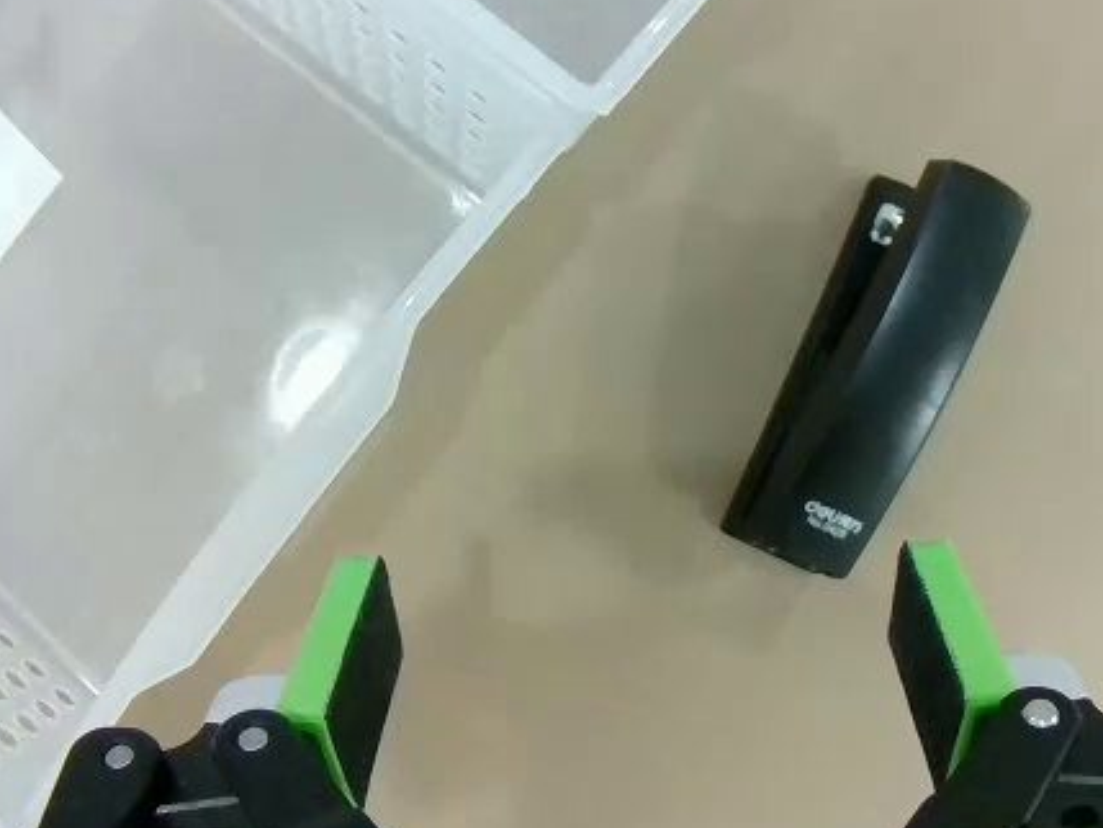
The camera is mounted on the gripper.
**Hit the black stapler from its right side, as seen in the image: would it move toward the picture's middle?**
yes

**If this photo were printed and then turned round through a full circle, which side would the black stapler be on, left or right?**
right

